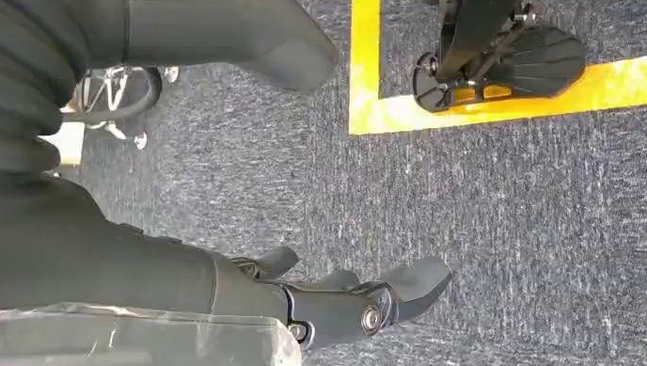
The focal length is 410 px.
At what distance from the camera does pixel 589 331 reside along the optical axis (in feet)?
1.584

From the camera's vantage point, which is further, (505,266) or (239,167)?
(239,167)

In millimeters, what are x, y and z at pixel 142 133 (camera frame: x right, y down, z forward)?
(-489, -136, 1114)

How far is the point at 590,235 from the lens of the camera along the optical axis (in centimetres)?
48.9

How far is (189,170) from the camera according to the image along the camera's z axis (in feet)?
3.215

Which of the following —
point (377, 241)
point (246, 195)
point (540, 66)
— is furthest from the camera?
point (246, 195)

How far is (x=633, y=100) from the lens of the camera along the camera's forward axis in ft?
1.550

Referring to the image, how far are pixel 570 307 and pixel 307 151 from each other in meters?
0.488

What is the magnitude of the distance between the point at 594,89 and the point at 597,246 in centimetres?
19.7

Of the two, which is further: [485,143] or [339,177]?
[339,177]

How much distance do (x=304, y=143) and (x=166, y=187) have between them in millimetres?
440

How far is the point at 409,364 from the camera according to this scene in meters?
0.616

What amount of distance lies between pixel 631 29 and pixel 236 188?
72.2 cm

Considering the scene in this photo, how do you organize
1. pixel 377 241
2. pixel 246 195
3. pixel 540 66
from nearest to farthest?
pixel 540 66 < pixel 377 241 < pixel 246 195

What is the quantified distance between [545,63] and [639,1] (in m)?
0.124

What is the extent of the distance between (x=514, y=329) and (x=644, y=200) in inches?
8.86

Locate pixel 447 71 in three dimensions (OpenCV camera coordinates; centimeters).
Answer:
(16.3, -14.8, 52.5)

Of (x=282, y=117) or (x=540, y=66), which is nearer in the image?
(x=540, y=66)

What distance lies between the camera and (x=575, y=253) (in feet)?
1.634

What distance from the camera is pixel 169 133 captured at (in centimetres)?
104.1

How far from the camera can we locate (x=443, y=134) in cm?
61.3

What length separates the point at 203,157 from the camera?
0.953 metres

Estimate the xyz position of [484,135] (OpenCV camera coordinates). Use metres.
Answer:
(0.232, -0.069, 0.576)
